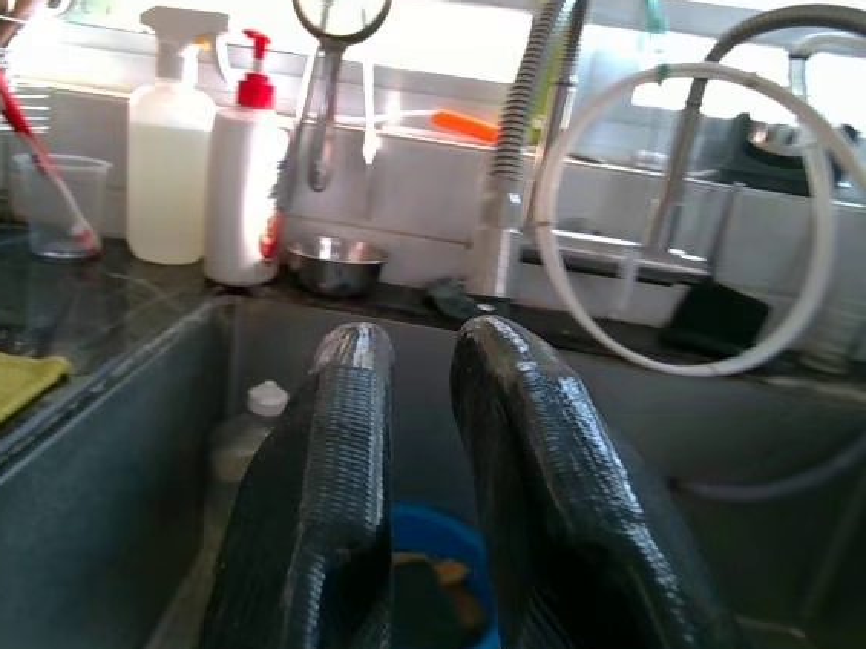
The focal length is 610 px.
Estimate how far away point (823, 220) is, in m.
0.482
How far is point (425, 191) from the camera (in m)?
0.522
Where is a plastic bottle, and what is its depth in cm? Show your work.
Location: (247, 149)
Edges: (238, 286), (257, 32)
Span in the image = √((257 - 238)² + (286 - 32)²) = 255 px
True span ≈ 19.3 cm
Depth = focal length · true span / span in the image = 610 · 19.3 / 255 = 46.2 cm
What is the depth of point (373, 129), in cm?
50.2
